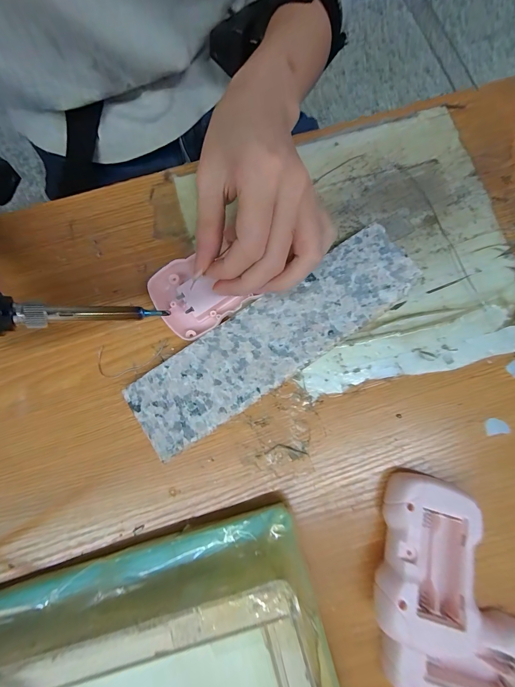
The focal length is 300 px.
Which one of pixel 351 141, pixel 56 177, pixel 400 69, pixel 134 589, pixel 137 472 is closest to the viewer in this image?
pixel 134 589

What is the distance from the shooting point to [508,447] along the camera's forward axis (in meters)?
0.20

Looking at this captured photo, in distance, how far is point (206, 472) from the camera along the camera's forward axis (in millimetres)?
201

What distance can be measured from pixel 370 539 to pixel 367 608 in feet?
0.13

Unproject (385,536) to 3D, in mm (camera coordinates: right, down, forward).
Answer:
(82, 123, 189)

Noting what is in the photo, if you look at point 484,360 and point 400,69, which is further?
point 400,69

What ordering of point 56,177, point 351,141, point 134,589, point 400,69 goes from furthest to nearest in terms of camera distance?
point 400,69
point 56,177
point 351,141
point 134,589

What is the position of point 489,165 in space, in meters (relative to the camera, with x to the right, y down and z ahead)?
(0.183, -0.141, 0.234)

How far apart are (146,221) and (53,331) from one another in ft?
0.35

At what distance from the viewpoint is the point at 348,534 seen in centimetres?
19.3

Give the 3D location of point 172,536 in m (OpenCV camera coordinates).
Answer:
(-0.052, 0.119, 0.184)

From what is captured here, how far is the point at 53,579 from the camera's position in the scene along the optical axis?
180 millimetres

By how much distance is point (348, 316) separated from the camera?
0.650 feet

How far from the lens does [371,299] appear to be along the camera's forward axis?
20.0cm

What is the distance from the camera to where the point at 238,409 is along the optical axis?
191 millimetres

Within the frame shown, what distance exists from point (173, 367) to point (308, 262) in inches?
4.28

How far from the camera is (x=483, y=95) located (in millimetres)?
246

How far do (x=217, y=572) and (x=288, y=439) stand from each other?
0.08m

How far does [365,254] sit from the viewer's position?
205mm

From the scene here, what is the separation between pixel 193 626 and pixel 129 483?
0.09 metres

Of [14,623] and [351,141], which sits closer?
[14,623]

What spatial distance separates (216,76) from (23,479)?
1.234ft
